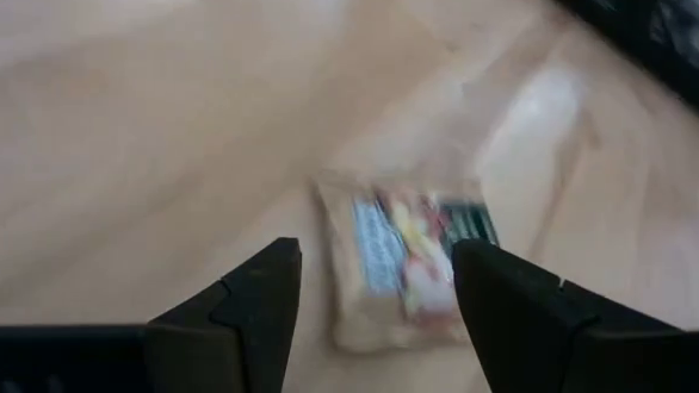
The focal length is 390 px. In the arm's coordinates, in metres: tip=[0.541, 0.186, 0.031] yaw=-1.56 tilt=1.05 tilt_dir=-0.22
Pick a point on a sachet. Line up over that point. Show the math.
Sachet: at (409, 263)
Going straight down, the gripper lands at: (349, 274)
Error right in the picture ≈ 0.023 m
Error up in the picture ≈ 0.007 m
Picture right, in the arm's axes = (cos(yaw), sin(yaw)) = (cos(-1.56), sin(-1.56)) = (0.011, -1.000)
Picture up, in the arm's axes = (-sin(yaw), cos(yaw)) = (1.000, 0.011)
Move = error right × picture right + error up × picture up = 0.023 × (0.011, -1.000) + 0.007 × (1.000, 0.011) = (0.007, -0.023) m
Target = tip + move = (0.541, 0.186) + (0.007, -0.023) = (0.548, 0.163) m
Length of the move = √(0.007² + (-0.023)²) = 0.024 m
Lined up before the move (within 0.02 m)? 0.024 ≥ 0.02, so no
